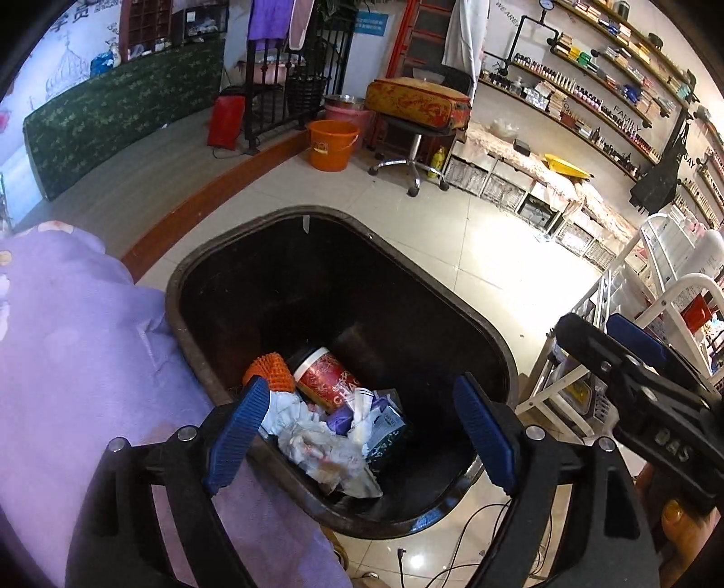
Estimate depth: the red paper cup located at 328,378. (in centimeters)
41.1
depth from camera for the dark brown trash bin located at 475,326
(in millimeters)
238
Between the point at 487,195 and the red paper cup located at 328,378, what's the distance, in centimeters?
171.3
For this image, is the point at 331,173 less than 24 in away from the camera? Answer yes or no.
No.
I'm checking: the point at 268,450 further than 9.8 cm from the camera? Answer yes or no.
Yes.
